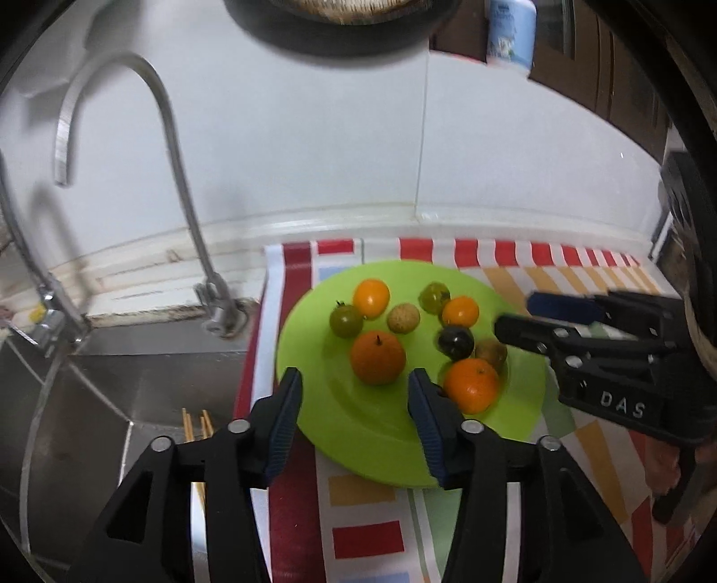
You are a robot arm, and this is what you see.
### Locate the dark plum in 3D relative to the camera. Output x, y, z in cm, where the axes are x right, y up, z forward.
(7.6, -2.8, 19.9)

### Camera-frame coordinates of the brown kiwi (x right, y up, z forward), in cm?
(10.4, -3.7, 19.0)

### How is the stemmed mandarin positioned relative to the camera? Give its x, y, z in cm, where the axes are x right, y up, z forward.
(1.5, -3.6, 18.3)

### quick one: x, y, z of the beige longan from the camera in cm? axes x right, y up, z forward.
(4.0, -1.2, 22.5)

